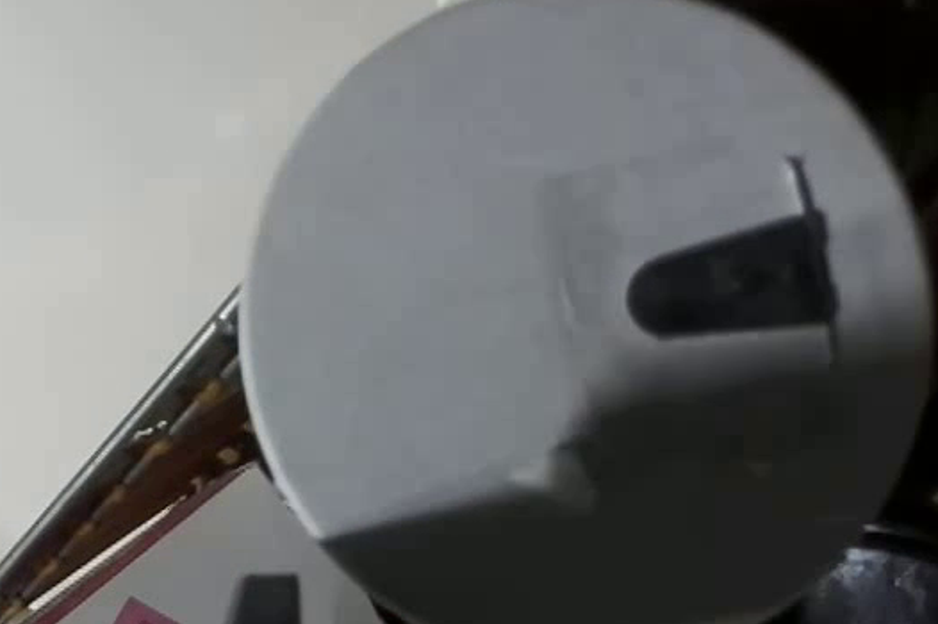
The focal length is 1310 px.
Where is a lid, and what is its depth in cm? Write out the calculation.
Position in the image: (587, 303)
Edge pixels: (243, 307), (927, 341)
Apparent size = √((927 - 243)² + (341 - 307)²) = 685 px
True size ≈ 8.3 cm
Distance from the camera = focal length · true size / apparent size = 1310 · 8.3 / 685 = 15.9 cm
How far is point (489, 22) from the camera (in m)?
0.157
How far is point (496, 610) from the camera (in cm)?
16.1
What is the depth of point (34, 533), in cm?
27.2
